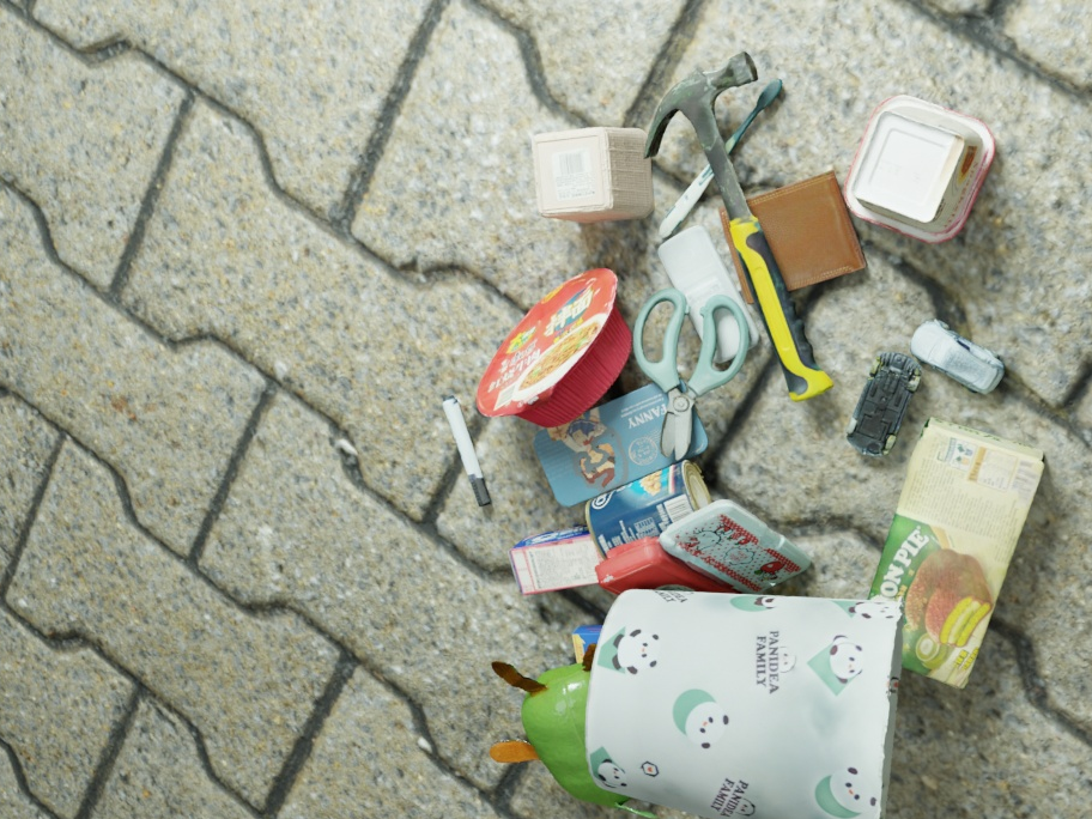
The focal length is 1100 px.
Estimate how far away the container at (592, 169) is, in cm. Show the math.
Edges: (534, 174), (651, 174)
True size: about 11.4 cm
Size in pixels = 651 - 534 = 117 px
Distance = focal length * true size / size in pixels = 1100 * 11.4 / 117 = 107.2 cm
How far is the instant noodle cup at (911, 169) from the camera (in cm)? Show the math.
Edges: (942, 106), (894, 231)
True size: about 11.8 cm
Size in pixels = sqrt((942 - 894)^2 + (231 - 106)^2) = 134 px
Distance = focal length * true size / size in pixels = 1100 * 11.8 / 134 = 96.9 cm
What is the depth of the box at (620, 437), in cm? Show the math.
Edges: (546, 479), (698, 417)
True size: about 16.8 cm
Size in pixels = sqrt((698 - 546)^2 + (479 - 417)^2) = 164 px
Distance = focal length * true size / size in pixels = 1100 * 16.8 / 164 = 112.7 cm
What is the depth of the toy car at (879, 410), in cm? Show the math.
Edges: (904, 354), (862, 454)
True size: about 10.4 cm
Size in pixels = sqrt((904 - 862)^2 + (454 - 354)^2) = 108 px
Distance = focal length * true size / size in pixels = 1100 * 10.4 / 108 = 105.9 cm
